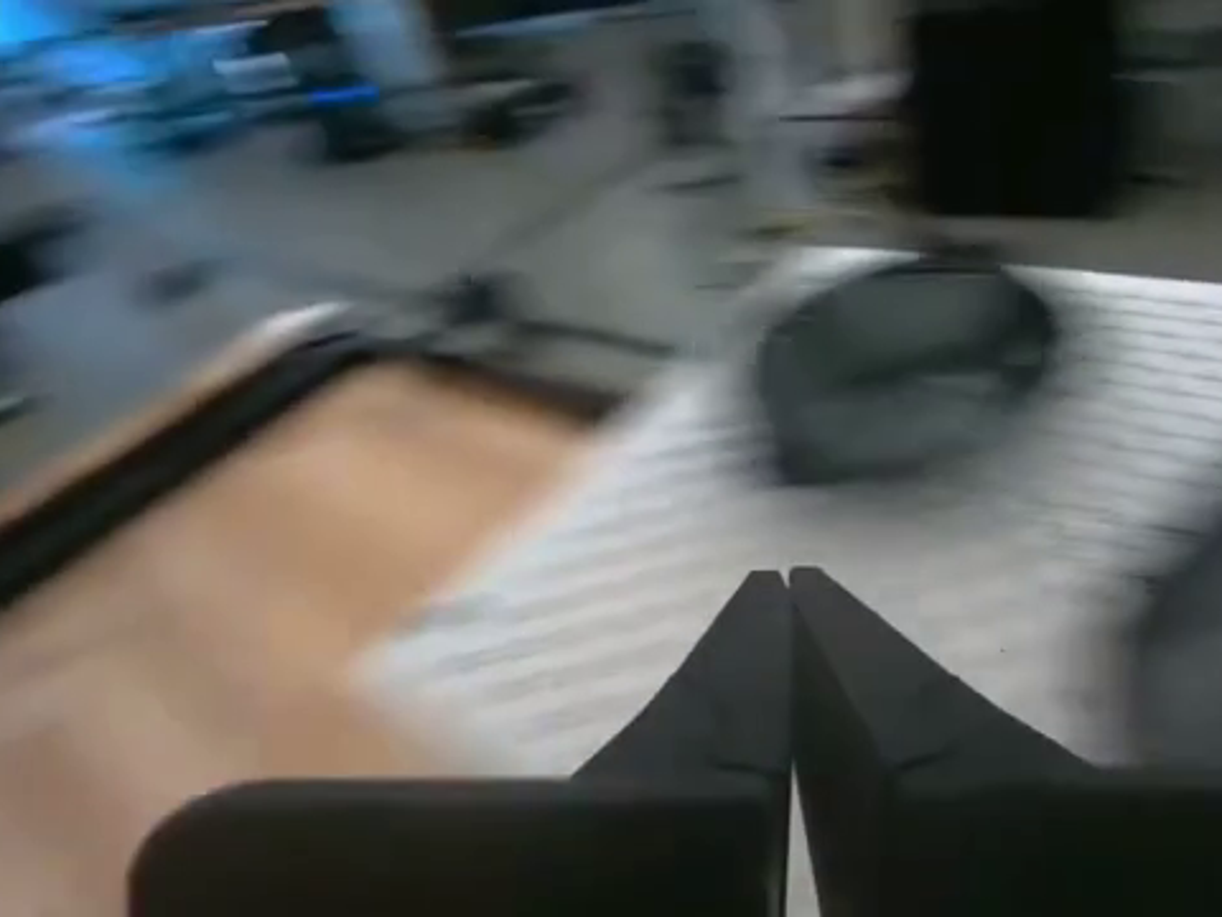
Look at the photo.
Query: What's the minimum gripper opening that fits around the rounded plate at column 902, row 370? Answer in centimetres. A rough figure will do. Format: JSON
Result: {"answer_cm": 8}
